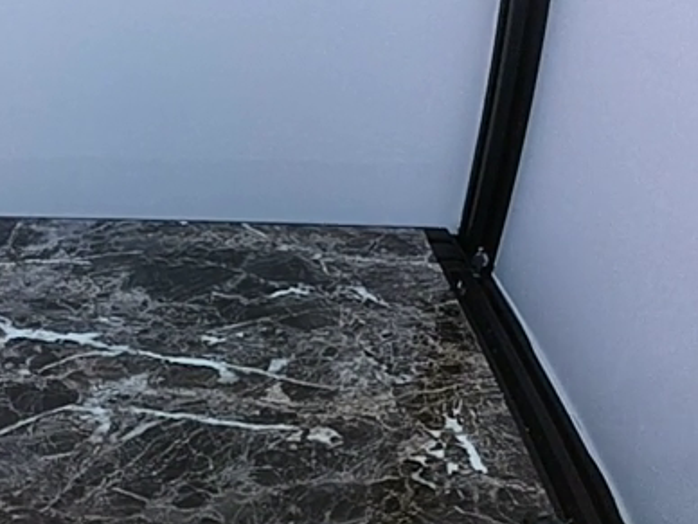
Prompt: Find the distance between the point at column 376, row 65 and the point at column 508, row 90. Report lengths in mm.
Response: 105 millimetres

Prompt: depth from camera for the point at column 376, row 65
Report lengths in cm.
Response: 45.8 centimetres

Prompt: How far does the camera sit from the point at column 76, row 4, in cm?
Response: 38.9 centimetres

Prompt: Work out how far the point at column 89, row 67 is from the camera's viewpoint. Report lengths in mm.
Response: 416 millimetres

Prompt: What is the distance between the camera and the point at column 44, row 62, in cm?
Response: 40.6 centimetres

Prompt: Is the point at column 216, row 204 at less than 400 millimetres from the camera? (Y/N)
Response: N

